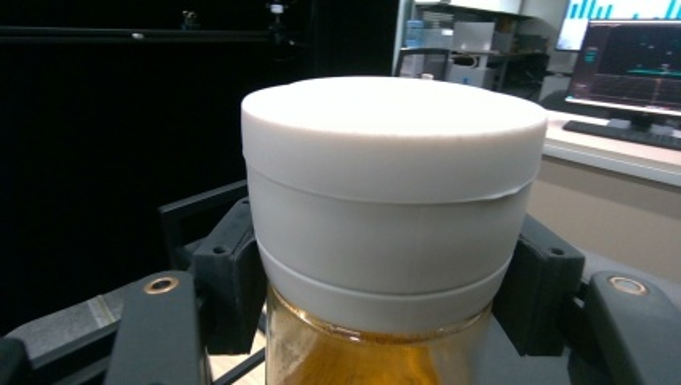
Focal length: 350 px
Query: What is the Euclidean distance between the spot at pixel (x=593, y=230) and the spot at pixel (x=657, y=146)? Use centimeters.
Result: 41.4
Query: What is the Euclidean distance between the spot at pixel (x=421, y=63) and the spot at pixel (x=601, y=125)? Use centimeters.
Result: 123.1
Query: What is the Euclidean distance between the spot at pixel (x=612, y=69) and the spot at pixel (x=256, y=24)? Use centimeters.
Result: 161.2
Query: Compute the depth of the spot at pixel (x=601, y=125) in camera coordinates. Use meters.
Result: 1.519
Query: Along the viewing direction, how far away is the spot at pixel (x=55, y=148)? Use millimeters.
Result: 938
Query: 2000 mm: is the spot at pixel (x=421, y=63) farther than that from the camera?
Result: Yep
